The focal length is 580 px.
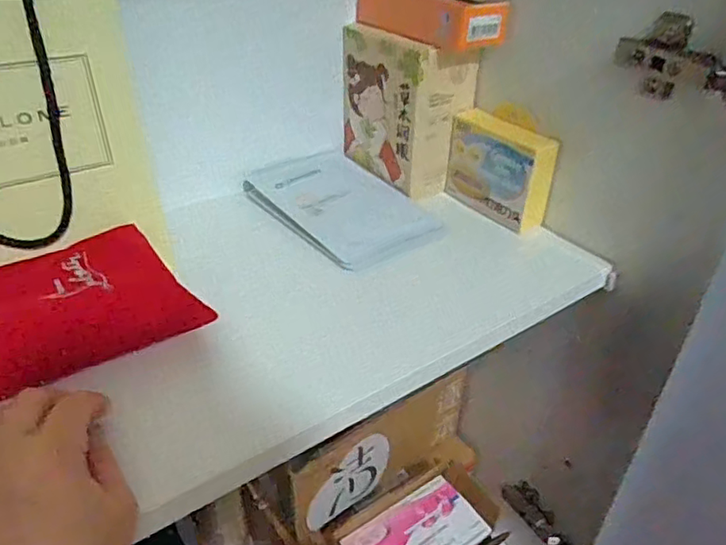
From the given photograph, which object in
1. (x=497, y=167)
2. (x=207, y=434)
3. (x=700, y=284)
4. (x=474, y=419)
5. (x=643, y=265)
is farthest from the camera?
(x=474, y=419)

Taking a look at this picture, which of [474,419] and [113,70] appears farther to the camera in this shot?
[474,419]

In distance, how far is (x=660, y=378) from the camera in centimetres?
45.5

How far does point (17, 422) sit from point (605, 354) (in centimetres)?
43.7

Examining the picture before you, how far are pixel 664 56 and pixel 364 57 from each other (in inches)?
9.65

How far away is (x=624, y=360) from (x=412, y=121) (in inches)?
10.49

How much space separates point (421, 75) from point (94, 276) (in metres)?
0.290

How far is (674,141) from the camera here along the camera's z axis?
0.379m

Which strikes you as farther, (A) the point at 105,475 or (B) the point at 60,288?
(B) the point at 60,288

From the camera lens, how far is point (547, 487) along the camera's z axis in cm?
61.1

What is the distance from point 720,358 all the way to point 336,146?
384 mm

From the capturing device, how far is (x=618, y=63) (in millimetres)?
393

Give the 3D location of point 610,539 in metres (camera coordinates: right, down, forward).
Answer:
(0.236, 0.254, 0.557)

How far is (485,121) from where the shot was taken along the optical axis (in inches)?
19.06

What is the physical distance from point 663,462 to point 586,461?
0.088 meters

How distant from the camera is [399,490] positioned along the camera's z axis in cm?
63.4

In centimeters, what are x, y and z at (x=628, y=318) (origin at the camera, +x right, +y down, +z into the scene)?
(21.2, 3.6, 46.7)

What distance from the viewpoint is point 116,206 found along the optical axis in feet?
1.280

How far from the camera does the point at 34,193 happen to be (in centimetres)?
35.9

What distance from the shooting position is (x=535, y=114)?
0.472 metres

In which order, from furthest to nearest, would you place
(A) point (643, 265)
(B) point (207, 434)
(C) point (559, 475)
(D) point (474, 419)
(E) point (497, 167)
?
(D) point (474, 419) > (C) point (559, 475) > (E) point (497, 167) > (A) point (643, 265) > (B) point (207, 434)

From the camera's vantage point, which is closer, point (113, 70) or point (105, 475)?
point (105, 475)

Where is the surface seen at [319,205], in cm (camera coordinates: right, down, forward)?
(-3.8, -5.8, 50.5)
